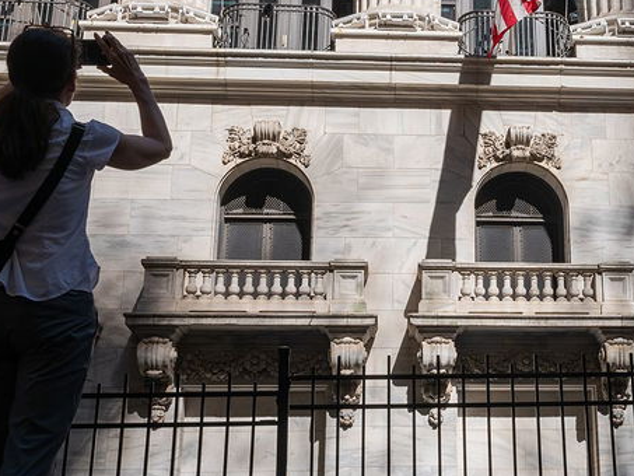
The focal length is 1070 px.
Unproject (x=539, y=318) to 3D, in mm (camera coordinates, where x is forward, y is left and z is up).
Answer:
(15282, -3212, -1170)

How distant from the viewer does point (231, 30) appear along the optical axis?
760 inches

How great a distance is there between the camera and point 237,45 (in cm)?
1930

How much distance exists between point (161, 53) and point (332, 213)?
12.3 ft

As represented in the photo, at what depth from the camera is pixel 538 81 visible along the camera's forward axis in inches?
681

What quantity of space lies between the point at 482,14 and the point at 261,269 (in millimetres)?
6331

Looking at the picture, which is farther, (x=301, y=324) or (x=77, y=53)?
(x=301, y=324)

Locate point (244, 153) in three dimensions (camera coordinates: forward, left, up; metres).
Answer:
(17.53, 1.11, 1.36)

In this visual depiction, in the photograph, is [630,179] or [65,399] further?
[630,179]

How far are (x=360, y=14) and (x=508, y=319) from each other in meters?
5.97

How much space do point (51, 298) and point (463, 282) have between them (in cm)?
1229

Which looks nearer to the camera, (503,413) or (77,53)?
(77,53)

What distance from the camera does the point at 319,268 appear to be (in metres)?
16.1

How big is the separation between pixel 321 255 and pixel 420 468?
3.69 metres

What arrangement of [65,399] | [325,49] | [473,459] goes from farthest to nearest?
[325,49] → [473,459] → [65,399]

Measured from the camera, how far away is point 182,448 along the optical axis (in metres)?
15.8

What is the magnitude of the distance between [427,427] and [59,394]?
39.9 ft

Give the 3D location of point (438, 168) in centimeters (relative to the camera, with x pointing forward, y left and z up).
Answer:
(1722, -196, 112)

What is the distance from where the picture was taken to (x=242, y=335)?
52.4 feet

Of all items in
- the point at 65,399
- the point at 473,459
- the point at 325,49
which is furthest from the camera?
the point at 325,49

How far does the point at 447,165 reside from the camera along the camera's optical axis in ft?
56.6

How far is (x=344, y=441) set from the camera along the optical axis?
15664 millimetres

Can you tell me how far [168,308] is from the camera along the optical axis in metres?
15.8
